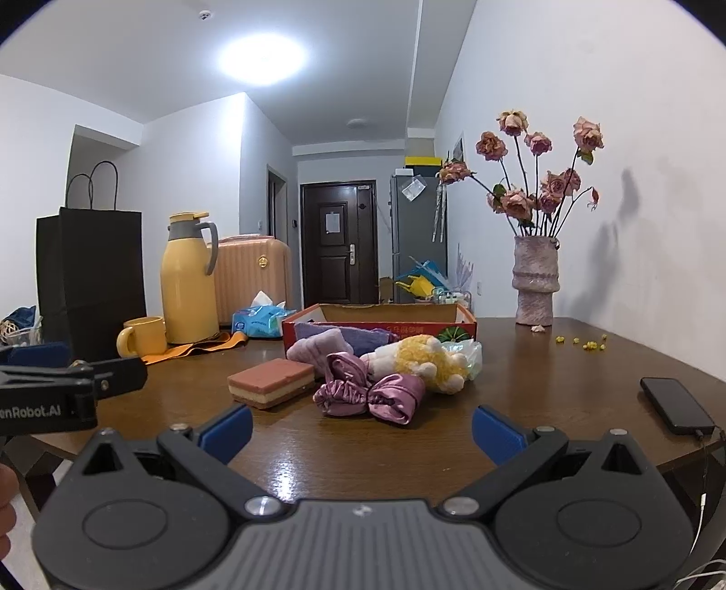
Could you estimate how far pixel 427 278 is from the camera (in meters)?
2.930

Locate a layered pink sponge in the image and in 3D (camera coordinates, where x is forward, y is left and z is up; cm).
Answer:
[272,382], at (38.3, 10.7, -6.4)

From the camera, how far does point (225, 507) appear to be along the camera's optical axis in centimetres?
5.2

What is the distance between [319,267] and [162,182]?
268.9 centimetres

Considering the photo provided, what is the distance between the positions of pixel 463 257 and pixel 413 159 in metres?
1.386

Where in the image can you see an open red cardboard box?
(379,318)

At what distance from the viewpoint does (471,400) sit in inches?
15.48

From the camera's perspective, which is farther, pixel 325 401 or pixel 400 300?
pixel 400 300

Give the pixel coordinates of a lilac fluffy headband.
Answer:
[318,350]

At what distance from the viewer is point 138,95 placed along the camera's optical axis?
81.77 inches

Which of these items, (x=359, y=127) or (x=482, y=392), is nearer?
(x=482, y=392)

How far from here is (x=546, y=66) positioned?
0.783 m

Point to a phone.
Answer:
[676,404]

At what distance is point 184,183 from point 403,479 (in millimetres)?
3459

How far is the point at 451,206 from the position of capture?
2.887 metres

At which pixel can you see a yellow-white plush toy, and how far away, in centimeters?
[431,361], 37.3 centimeters

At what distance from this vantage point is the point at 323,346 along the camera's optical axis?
441mm

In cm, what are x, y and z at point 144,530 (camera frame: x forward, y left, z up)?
(3.9, 3.6, -3.3)

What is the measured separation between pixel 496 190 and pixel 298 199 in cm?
459.2

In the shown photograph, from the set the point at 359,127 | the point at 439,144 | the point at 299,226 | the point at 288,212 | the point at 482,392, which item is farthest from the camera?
the point at 299,226

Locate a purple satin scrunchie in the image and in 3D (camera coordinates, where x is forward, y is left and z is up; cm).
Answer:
[368, 396], at (35.9, -0.4, -7.3)

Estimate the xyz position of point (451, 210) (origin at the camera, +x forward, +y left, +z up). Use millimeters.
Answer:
(2888, -796, 1075)

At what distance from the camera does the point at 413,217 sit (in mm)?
3170
